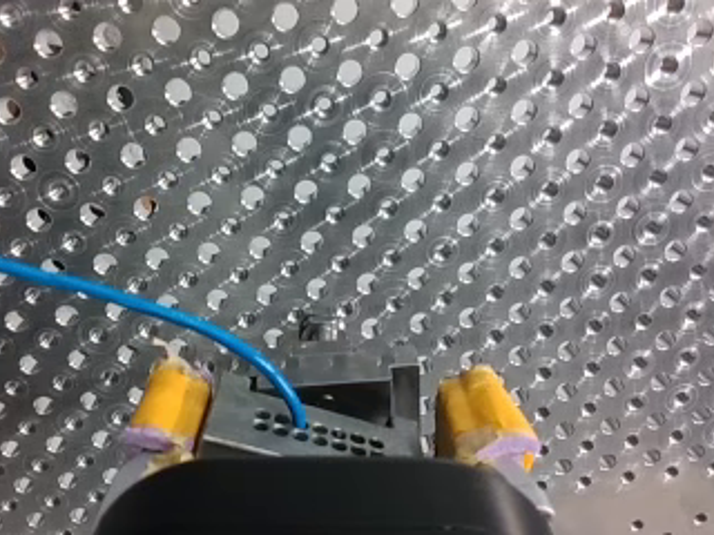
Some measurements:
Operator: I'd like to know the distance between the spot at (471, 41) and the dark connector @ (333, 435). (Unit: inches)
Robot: about 5.9 in
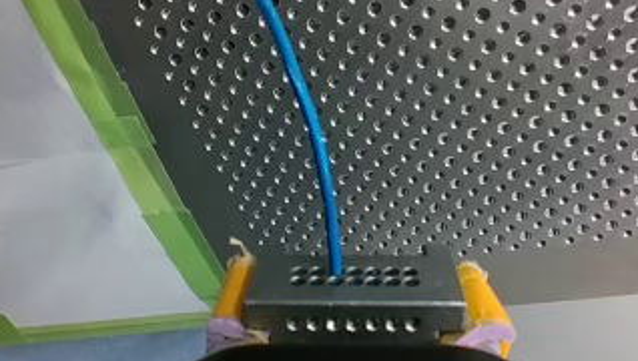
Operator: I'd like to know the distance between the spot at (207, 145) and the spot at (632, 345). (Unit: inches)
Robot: about 15.8 in
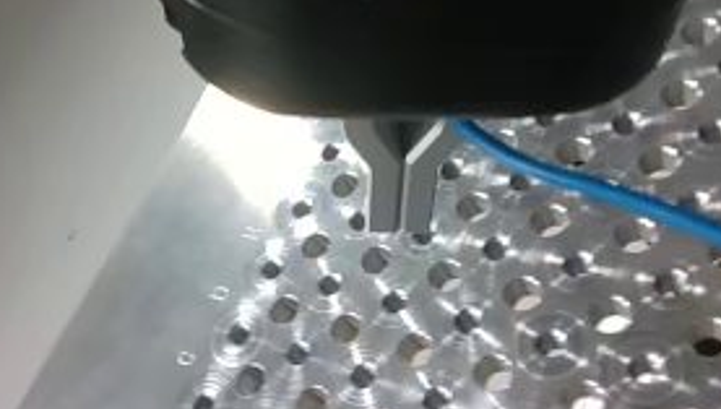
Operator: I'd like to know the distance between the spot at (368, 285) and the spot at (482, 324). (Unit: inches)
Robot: about 1.3 in
